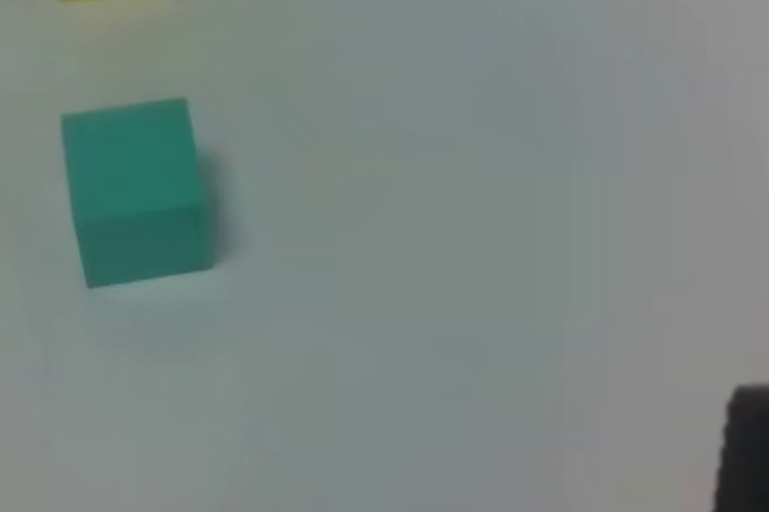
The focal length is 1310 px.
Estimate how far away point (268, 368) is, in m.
0.388
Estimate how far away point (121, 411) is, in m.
0.381
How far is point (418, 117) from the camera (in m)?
0.446
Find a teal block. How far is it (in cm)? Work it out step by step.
Pixel: (141, 201)
Endpoints: (126, 108), (151, 276)
Size in pixels = sqrt((151 - 126)^2 + (276 - 108)^2) = 170 px
Real size ≈ 5.2 cm
Distance from the camera = focal length * real size / size in pixels = 1310 * 5.2 / 170 = 40.1 cm
